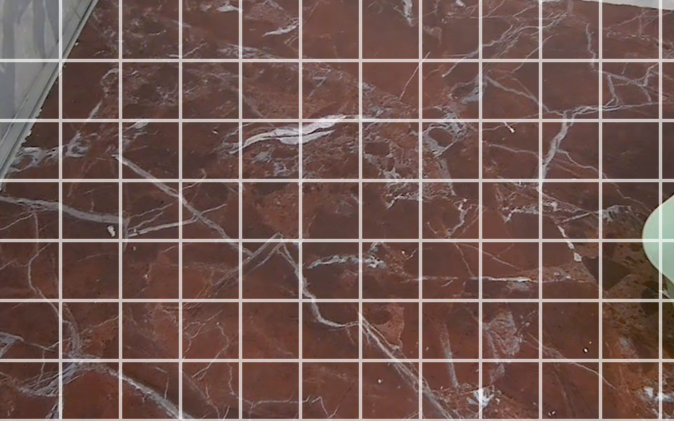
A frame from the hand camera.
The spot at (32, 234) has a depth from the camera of 35.9 cm.
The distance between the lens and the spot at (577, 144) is 39.3 cm.
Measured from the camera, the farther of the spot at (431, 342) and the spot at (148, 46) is the spot at (148, 46).
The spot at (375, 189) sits 37.5 cm from the camera.
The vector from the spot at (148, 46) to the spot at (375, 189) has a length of 24.7 cm.
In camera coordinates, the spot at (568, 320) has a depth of 33.3 cm.
